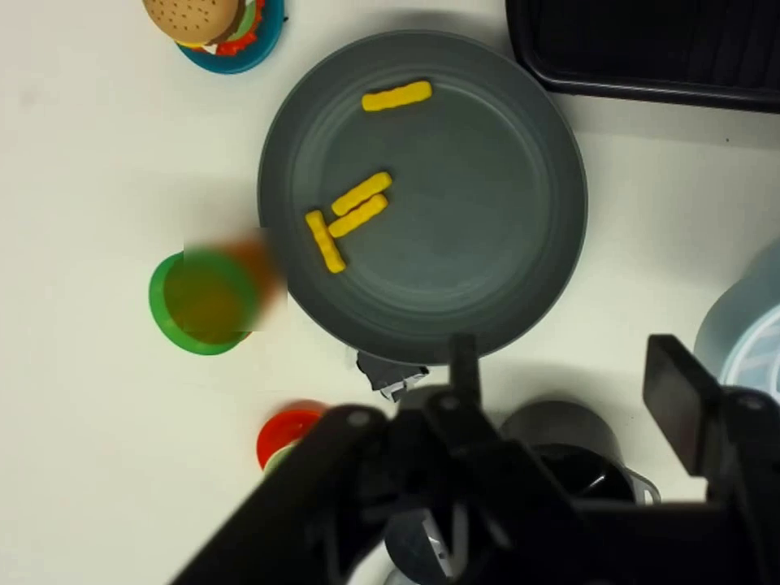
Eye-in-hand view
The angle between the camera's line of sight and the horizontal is 68 degrees.
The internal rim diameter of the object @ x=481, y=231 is 240mm.
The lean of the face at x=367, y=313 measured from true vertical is 60 degrees.
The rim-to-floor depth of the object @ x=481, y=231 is 24mm.
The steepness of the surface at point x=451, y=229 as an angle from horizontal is 0 degrees.
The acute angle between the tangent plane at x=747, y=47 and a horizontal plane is 3 degrees.
